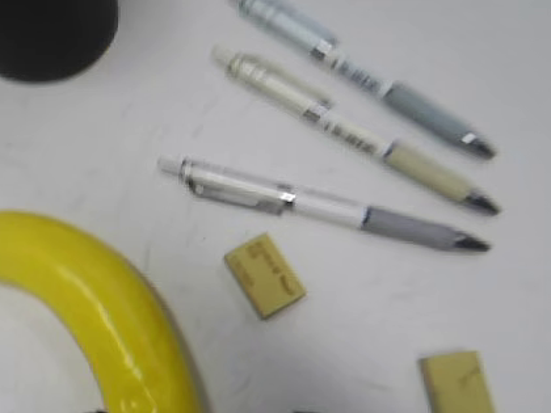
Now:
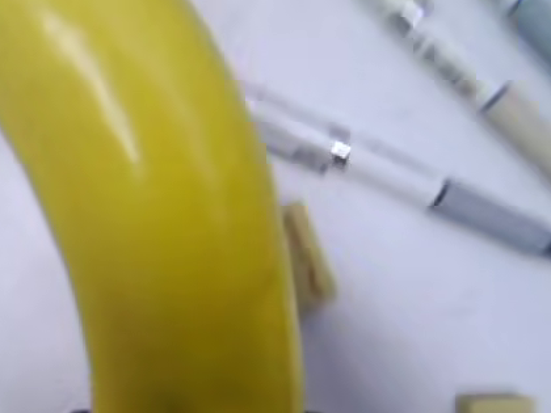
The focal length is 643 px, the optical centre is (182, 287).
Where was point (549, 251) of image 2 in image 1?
[458, 246]
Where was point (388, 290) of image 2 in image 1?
[345, 290]
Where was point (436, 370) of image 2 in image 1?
[395, 343]
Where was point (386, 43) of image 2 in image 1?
[306, 127]
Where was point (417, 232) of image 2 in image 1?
[357, 247]
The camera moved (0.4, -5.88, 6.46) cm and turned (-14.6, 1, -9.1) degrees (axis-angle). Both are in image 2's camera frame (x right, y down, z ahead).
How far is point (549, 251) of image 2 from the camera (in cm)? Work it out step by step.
Match in image 1: (458, 246)
Lens distortion: small
Corrected for the turn = (458, 246) rotated by (14.6, -1, 9.1) degrees = (472, 123)
Parallax in y = 123 - 251 = -128 px
Pixels from centre = 123 - 287 = -164 px
Depth = (focal length * move down - pixels from centre * move ahead) / parallax = (643 * (-5.88) - (-164) * 6.46) / (-128) = (-3780.84 - (-1059.44)) / (-128) = -2721.4 / (-128) = 21.3 cm
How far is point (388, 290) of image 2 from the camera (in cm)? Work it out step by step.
Match in image 1: (345, 290)
Lens distortion: small
Corrected for the turn = (345, 290) rotated by (14.6, -1, 9.1) degrees = (348, 150)
Parallax in y = 150 - 290 = -140 px
Pixels from centre = 150 - 287 = -137 px
Depth = (focal length * move down - pixels from centre * move ahead) / parallax = (643 * (-5.88) - (-137) * 6.46) / (-140) = (-3780.84 - (-885.02)) / (-140) = -2895.82 / (-140) = 20.7 cm
